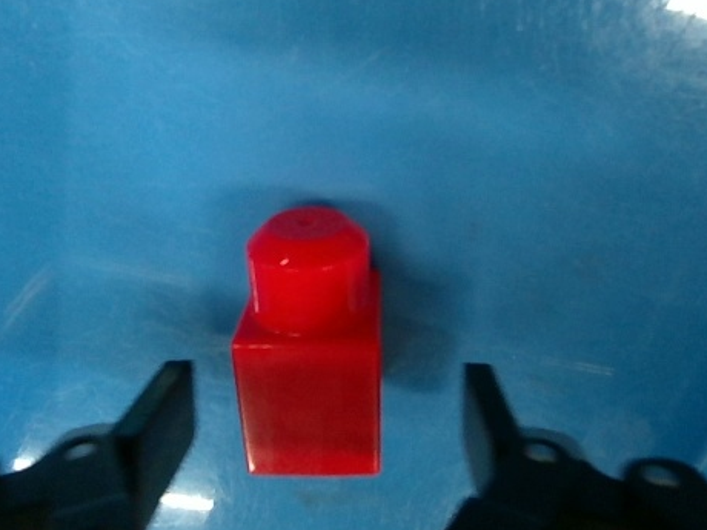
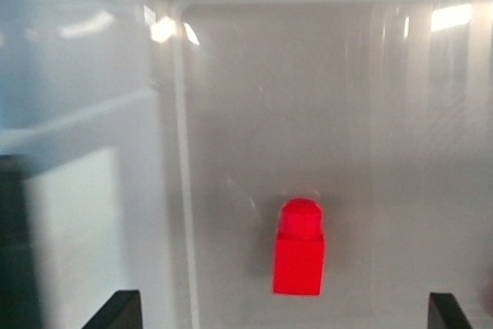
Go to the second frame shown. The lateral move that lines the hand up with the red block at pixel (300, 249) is 0.1 centimeters to the right.
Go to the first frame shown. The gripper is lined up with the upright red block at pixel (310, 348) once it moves 0.1 centimeters to the left and 3.1 centimeters up.
